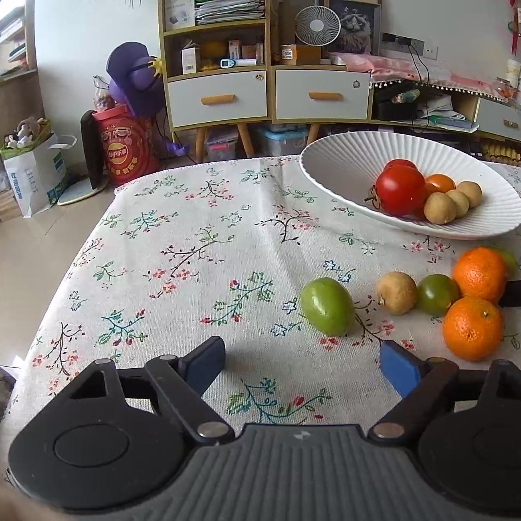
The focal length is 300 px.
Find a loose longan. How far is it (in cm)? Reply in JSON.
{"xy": [396, 291], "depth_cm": 16.3}
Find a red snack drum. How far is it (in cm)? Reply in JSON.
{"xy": [124, 140], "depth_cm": 93.9}
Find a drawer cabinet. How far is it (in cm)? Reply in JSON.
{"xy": [267, 92], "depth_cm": 92.1}
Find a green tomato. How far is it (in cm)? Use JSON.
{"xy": [437, 293], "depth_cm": 16.2}
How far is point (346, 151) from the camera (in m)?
0.29
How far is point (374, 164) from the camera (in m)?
0.29
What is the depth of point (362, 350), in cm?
15.6
